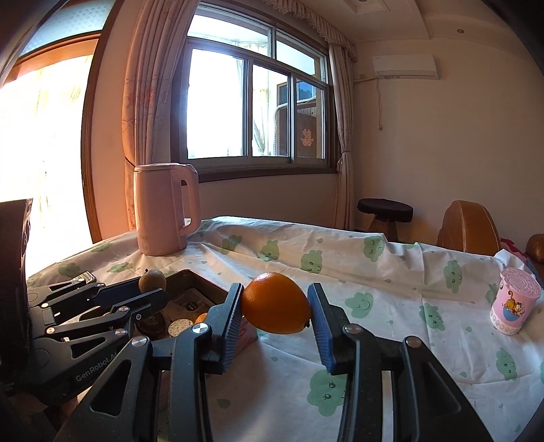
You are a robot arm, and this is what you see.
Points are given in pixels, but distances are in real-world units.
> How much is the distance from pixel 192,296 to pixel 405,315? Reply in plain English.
It's about 13 in.
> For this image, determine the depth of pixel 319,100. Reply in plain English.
Roughly 78 in.
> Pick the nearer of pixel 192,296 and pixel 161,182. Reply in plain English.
pixel 192,296
